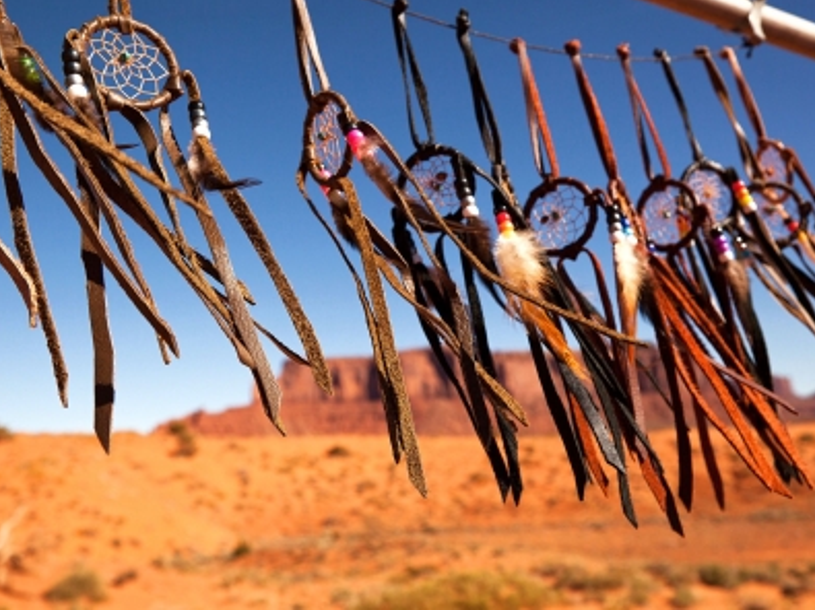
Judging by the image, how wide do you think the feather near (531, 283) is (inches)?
1.2 in
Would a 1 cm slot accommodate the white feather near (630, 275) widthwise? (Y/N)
N
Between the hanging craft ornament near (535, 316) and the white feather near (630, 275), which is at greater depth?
the white feather
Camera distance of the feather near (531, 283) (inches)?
30.2 in
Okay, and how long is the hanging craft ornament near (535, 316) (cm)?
34.6 cm
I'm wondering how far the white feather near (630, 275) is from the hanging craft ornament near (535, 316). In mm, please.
165 mm
